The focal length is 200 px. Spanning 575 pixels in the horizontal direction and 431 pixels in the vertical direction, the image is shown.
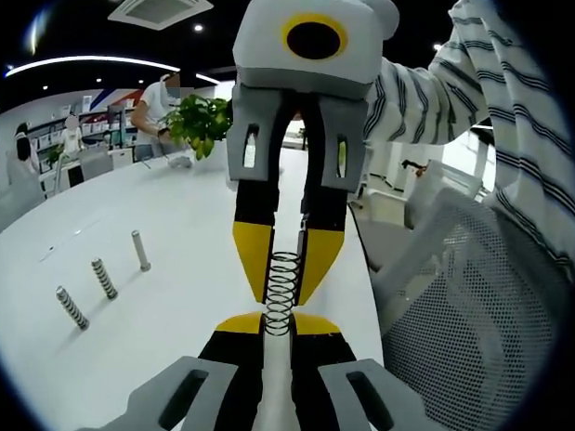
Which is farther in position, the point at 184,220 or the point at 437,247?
the point at 184,220

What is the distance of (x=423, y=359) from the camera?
12.2cm

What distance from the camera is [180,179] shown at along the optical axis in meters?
0.617

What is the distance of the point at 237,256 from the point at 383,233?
102.4 centimetres

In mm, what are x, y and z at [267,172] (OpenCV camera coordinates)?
(-11, -23, 101)

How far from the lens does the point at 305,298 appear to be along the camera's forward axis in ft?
0.340

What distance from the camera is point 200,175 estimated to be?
27.28 inches

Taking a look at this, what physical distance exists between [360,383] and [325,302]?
17.7cm

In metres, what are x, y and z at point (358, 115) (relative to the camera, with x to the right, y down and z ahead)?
(0.043, -0.061, 0.104)

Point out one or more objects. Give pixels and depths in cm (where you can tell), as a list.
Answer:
- spring [282, 291]
- potted plant [200, 122]: 61.1 cm
- mesh chair [452, 299]

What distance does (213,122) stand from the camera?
623mm

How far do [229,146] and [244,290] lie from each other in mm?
175

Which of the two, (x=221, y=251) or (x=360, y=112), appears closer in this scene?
(x=360, y=112)

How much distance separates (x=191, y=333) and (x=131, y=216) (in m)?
0.340

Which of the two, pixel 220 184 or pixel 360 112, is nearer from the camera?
pixel 360 112

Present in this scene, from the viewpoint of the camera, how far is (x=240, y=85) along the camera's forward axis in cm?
9.8

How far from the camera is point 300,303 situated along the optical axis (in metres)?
0.104

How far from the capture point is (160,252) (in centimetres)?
25.5
